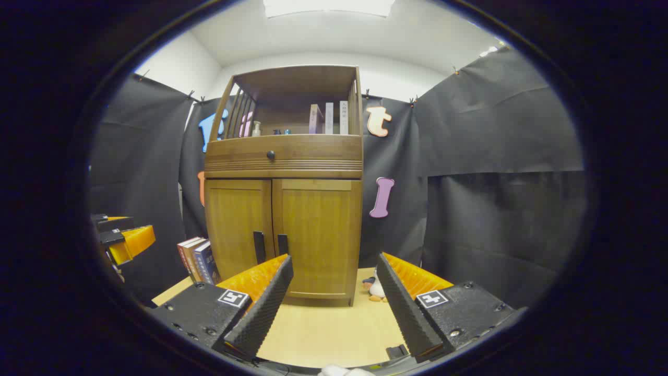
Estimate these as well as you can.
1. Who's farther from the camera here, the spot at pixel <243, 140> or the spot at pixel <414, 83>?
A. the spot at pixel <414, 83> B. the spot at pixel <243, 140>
A
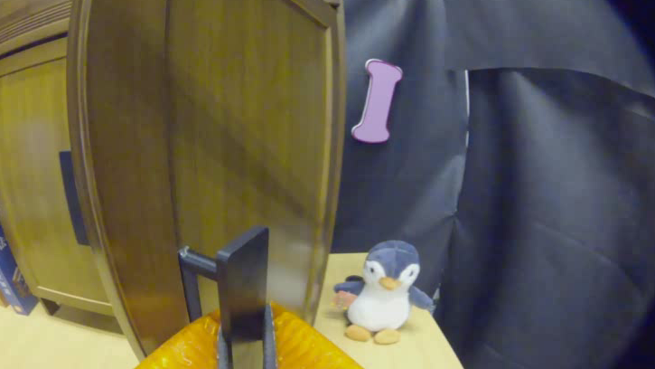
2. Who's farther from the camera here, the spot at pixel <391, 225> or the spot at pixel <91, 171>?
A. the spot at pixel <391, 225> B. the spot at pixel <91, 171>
A
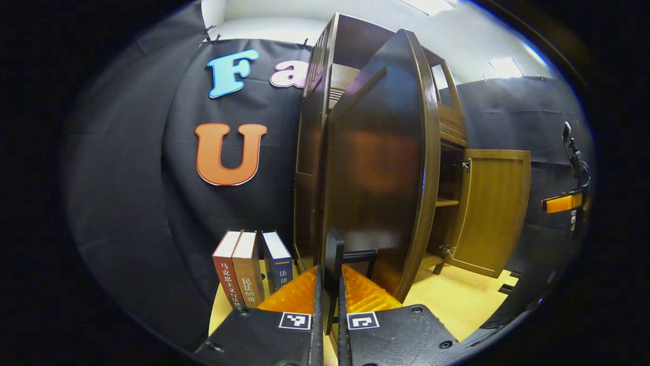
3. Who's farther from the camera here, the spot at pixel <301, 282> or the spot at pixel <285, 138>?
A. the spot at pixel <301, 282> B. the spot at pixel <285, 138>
B
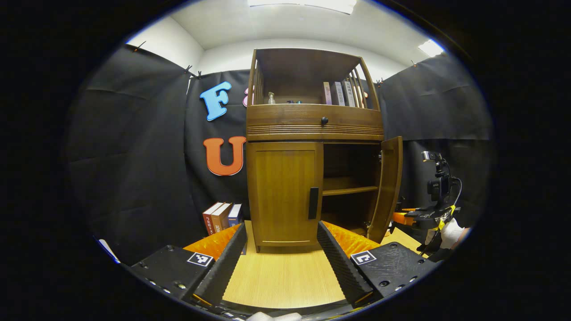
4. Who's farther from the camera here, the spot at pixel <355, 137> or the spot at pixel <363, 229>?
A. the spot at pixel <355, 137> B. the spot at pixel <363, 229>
B
